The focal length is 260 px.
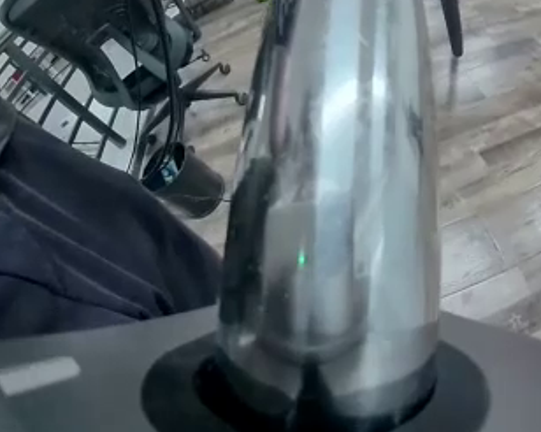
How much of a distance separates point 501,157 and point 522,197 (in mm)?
165

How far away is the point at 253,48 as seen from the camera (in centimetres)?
173.2

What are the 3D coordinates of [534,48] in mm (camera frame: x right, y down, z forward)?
(1207, -740, 700)

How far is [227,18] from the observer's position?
7.576 ft

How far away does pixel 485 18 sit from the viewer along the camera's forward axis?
0.889m

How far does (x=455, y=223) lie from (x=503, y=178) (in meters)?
0.234

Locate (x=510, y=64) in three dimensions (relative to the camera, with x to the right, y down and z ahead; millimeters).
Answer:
(1036, -637, 749)

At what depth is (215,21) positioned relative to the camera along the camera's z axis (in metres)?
2.422

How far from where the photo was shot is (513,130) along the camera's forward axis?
67.8 cm

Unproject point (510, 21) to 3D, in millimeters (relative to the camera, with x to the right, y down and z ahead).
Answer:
(1228, -983, 803)

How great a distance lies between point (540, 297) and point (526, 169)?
1.374ft

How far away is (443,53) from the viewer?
0.946m

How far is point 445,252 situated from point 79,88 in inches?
95.70

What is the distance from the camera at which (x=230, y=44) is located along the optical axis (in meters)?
1.933

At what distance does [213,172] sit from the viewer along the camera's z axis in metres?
1.240

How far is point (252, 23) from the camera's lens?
1967mm

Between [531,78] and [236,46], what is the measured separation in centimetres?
198.7

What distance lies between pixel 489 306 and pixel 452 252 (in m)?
0.188
